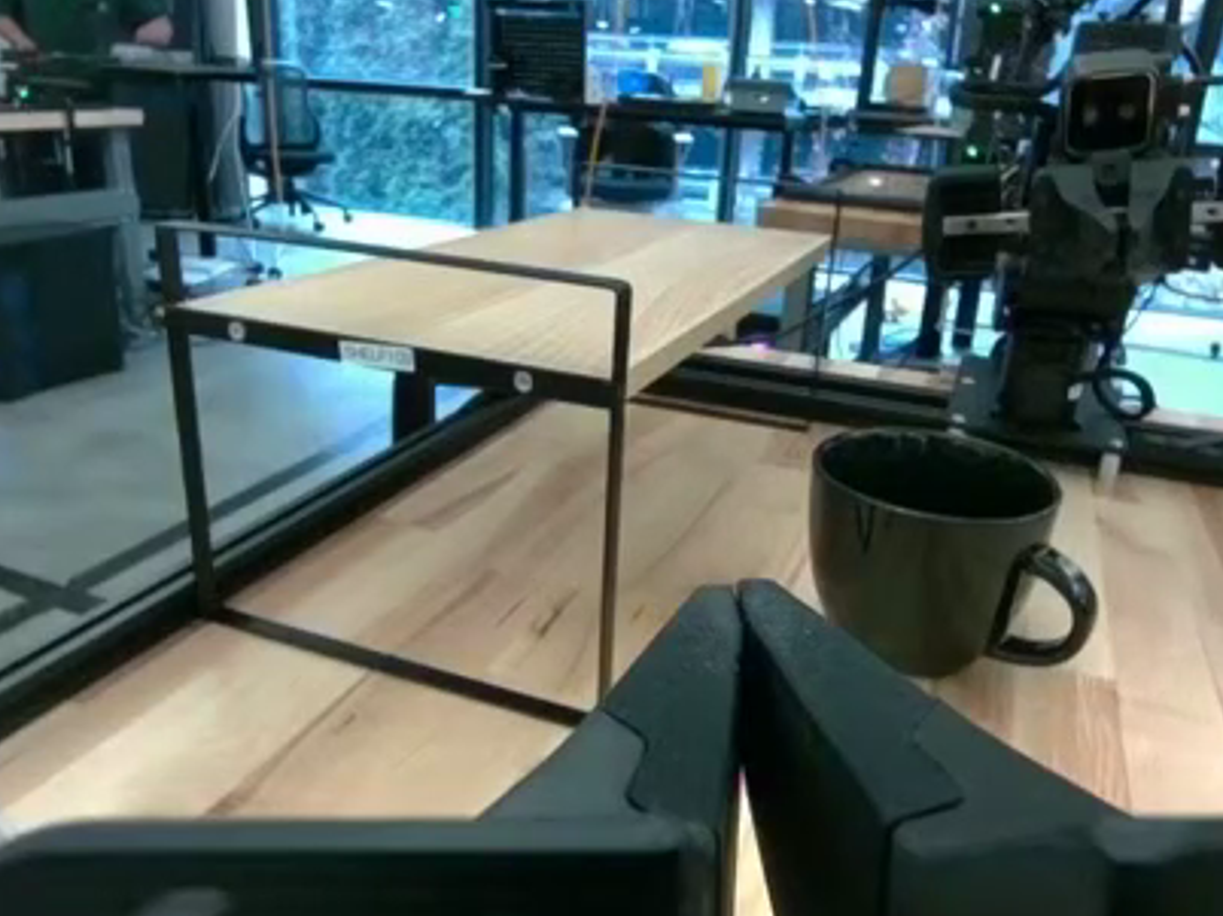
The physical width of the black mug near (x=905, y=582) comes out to 10 centimetres.
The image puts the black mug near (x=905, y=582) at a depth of 42 centimetres.
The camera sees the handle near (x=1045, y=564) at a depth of 42 centimetres.
